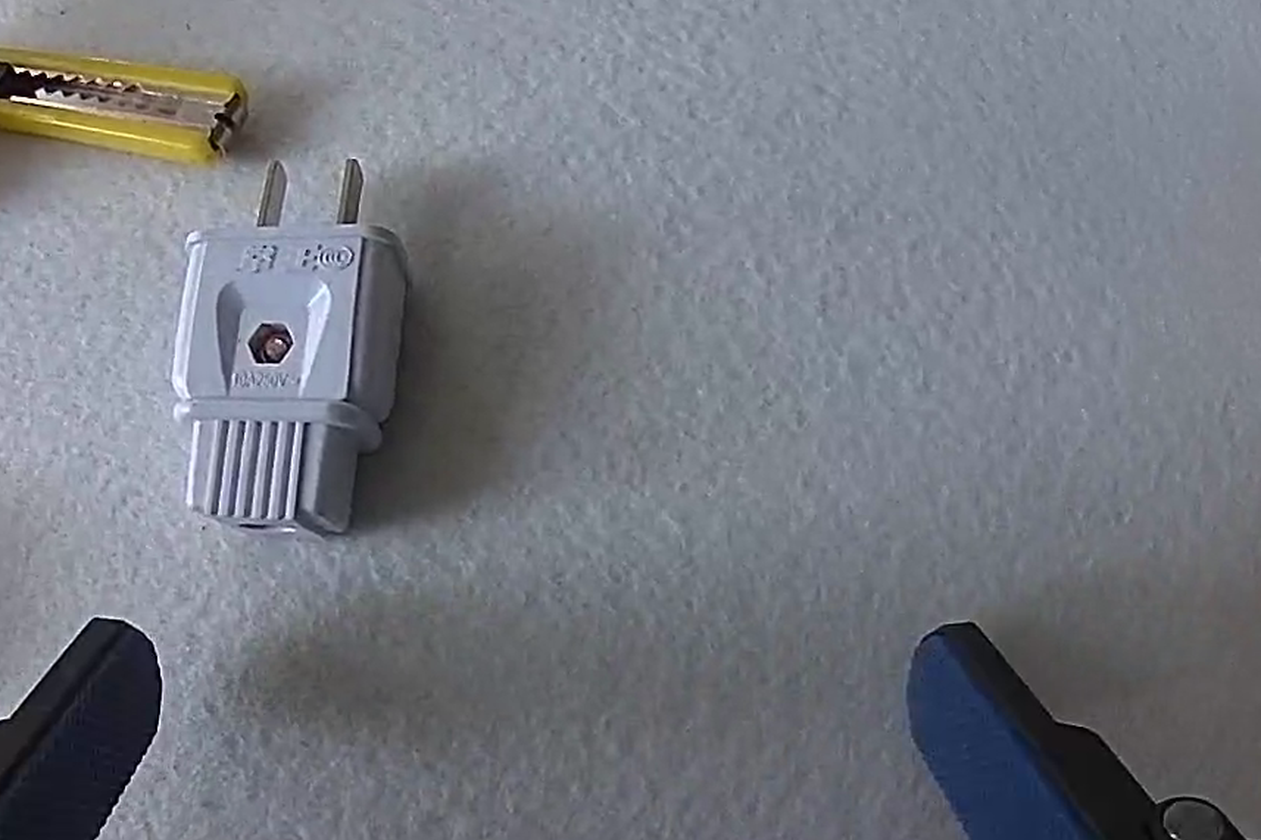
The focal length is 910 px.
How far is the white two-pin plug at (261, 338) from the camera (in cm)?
13.0
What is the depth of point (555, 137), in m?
0.149
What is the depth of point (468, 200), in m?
0.145
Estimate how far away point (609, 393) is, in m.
0.131
